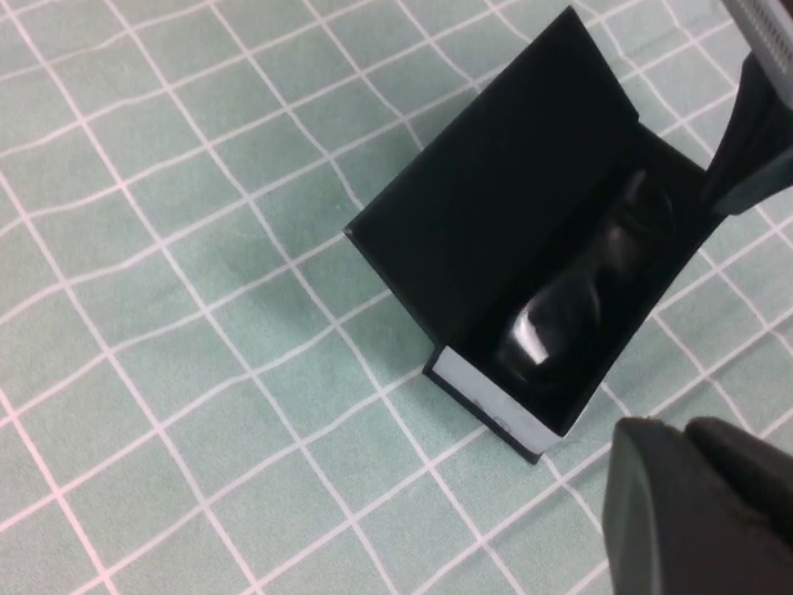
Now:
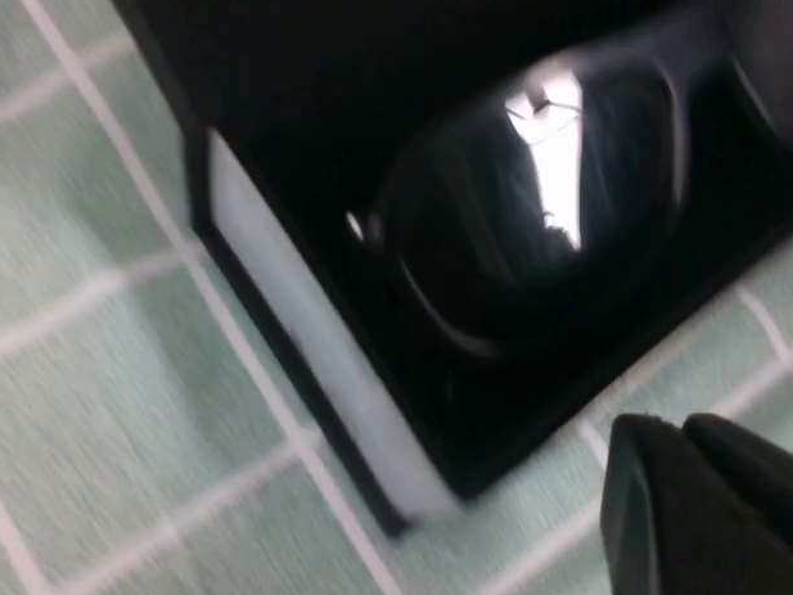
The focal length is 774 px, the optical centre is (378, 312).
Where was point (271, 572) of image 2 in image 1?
[438, 505]
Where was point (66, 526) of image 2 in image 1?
[359, 487]
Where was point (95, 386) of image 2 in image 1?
[364, 433]
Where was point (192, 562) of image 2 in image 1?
[407, 501]
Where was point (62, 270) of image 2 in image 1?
[346, 387]
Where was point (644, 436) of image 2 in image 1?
on the gripper
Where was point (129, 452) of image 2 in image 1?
[379, 459]
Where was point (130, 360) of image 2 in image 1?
[376, 423]
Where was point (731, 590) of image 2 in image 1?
on the gripper
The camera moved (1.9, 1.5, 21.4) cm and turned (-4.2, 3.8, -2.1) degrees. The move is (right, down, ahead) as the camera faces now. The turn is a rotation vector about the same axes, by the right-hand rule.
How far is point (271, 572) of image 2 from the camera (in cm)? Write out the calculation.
Same point in image 1: (438, 505)
Lens distortion: small
Corrected for the turn = (438, 505) rotated by (4.2, -3.8, 2.1) degrees = (380, 446)
Disparity in y = 446 - 572 = -126 px
Pixels from centre = 446 - 312 = 134 px
Depth = (focal length · move down - pixels from centre · move ahead) / disparity = (774 · 1.5 - 134 · 21.4) / (-126) = (1161 - 2867.6) / (-126) = -1706.6 / (-126) = 13.5 cm
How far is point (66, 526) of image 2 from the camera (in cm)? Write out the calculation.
Same point in image 1: (359, 487)
Lens distortion: small
Corrected for the turn = (359, 487) rotated by (4.2, -3.8, 2.1) degrees = (303, 427)
Disparity in x = 303 - 66 = 237 px
Pixels from centre = 303 - 378 = -75 px
Depth = (focal length · move right - pixels from centre · move ahead) / disparity = (774 · 1.9 - (-75) · 21.4) / 237 = (1470.6 - (-1605)) / 237 = 3075.6 / 237 = 13.0 cm
